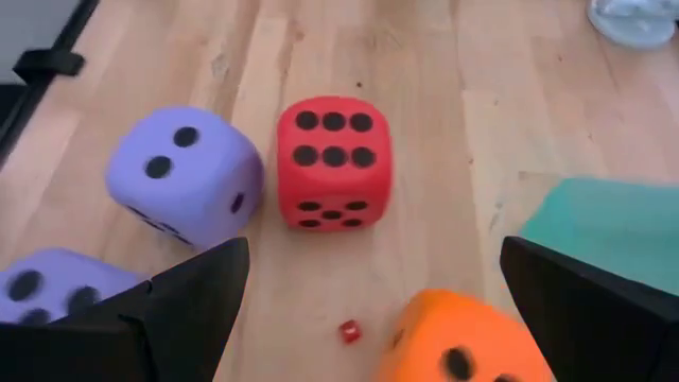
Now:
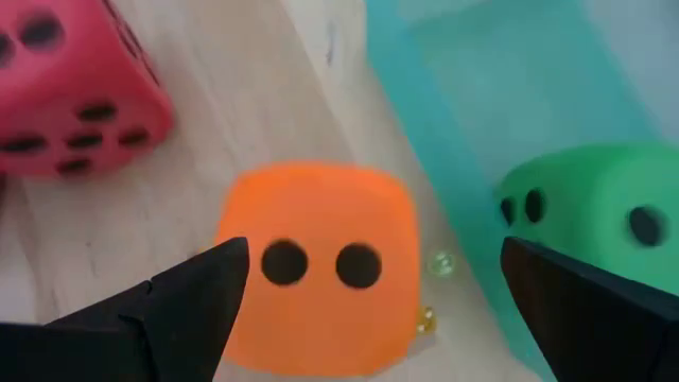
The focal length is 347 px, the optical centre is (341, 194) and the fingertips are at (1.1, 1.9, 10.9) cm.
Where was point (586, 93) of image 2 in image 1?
out of view
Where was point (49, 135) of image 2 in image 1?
[322, 207]
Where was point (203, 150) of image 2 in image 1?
[380, 246]
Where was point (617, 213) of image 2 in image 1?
out of view
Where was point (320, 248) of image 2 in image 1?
[485, 365]
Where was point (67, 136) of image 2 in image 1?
[328, 211]
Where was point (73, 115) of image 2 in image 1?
[345, 203]
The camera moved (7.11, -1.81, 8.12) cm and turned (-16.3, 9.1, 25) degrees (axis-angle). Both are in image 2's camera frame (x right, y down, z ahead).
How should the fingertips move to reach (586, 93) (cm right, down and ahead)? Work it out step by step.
Same point in image 1: out of view, so can't triangulate
Depth by eye ≈ 22.7 cm
Right of the camera ≈ 16.2 cm
Down from the camera ≈ -6.7 cm
Offset = (right, down, depth) - fingertips = (16.2, -6.7, 22.7) - (1.1, 1.9, 10.9) = (15.1, -8.6, 11.8) cm
Would closing now pinch that exact spot? no
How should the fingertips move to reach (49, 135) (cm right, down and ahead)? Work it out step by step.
Same point in image 1: (322, 207)
Lens distortion: small
Corrected for the turn = (322, 207) rotated by (16.3, -9.1, -25) degrees = (252, 128)
Parallax in x = 252 - 49 = 203 px
Pixels from centre = 252 - 341 = -89 px
Depth = (focal length × move right - pixels from centre × move ahead) / parallax = (347 × 7.11 - (-89) × 8.12) / 203 = (2467.17 - (-722.68)) / 203 = 3189.85 / 203 = 15.7 cm
Right of the camera ≈ -13.4 cm
Down from the camera ≈ -2.7 cm
Offset = (right, down, depth) - fingertips = (-13.4, -2.7, 15.7) - (1.1, 1.9, 10.9) = (-14.5, -4.6, 4.8) cm
Would closing now pinch that exact spot? no
